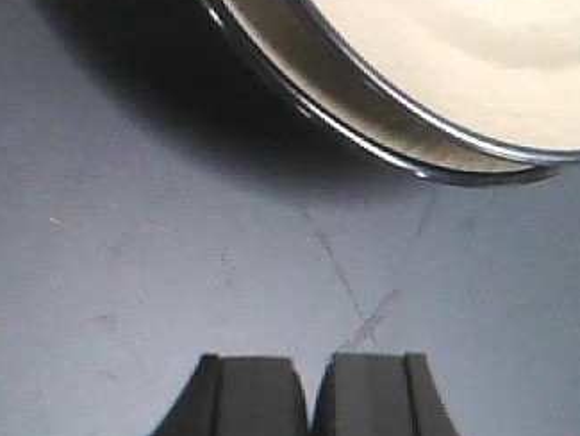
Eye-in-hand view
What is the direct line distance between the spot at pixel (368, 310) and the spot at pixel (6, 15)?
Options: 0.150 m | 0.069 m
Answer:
0.150 m
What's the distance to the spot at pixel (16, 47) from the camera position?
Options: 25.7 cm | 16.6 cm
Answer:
25.7 cm
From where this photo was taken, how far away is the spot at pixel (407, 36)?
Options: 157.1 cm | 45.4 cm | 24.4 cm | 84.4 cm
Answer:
24.4 cm
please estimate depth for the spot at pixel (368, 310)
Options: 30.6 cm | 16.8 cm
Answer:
30.6 cm
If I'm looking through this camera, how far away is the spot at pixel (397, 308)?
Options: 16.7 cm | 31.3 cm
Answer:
31.3 cm
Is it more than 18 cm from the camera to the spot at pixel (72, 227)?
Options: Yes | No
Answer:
Yes
